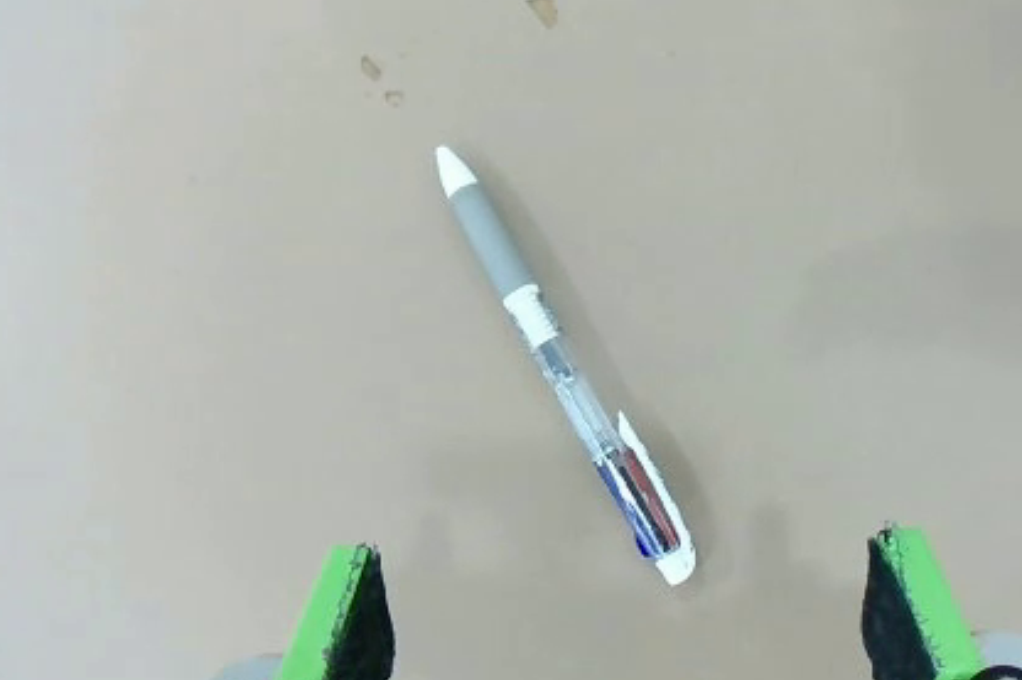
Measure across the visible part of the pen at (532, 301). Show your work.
Real span: about 13.8 cm
Endpoints: (447, 149), (686, 578)
Span in the image = sqrt((686 - 447)^2 + (578 - 149)^2) = 491 px
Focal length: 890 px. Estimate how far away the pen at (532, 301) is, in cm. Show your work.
Depth = focal length * real span / span in the image = 890 * 13.8 / 491 = 25.0 cm
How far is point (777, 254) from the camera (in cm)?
24.4
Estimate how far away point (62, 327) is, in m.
0.275
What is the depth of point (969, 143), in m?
0.239
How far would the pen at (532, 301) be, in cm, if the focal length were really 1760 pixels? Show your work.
Depth = focal length * real span / span in the image = 1760 * 13.8 / 491 = 49.5 cm
